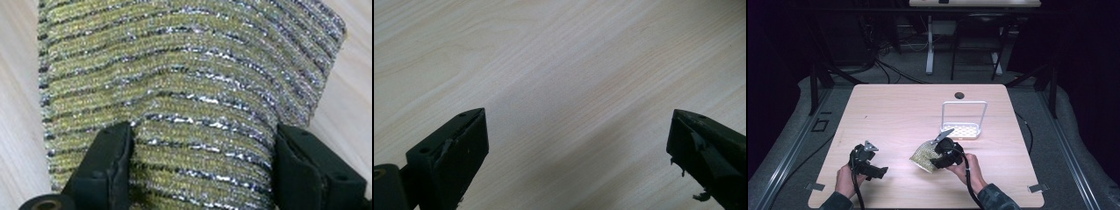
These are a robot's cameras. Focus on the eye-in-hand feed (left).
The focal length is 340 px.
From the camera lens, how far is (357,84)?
188 millimetres

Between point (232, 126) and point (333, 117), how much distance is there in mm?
114

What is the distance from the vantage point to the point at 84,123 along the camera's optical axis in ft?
0.343

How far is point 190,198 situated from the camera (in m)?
0.083

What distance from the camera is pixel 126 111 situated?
9.8 centimetres

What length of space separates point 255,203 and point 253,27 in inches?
1.93

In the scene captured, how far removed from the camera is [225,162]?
0.278 feet

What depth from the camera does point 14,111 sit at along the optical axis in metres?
0.180

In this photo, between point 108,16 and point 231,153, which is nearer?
point 231,153

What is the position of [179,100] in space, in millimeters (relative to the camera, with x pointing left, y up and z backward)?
(2, 1, -90)

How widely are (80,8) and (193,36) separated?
1.77 inches

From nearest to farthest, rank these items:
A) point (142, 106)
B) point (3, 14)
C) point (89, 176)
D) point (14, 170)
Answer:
point (89, 176) → point (142, 106) → point (14, 170) → point (3, 14)

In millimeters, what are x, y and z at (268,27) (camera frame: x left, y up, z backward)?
(-24, 23, -102)

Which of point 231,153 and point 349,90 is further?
point 349,90

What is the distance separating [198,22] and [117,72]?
0.091 ft

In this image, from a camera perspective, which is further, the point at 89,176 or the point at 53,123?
the point at 53,123

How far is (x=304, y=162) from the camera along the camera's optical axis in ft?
0.259

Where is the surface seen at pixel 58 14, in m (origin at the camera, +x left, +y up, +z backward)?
(0.045, 0.032, -0.119)

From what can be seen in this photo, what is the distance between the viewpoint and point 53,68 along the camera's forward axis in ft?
0.377

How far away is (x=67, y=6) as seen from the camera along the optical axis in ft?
0.388

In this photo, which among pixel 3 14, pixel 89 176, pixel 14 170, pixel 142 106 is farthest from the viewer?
pixel 3 14
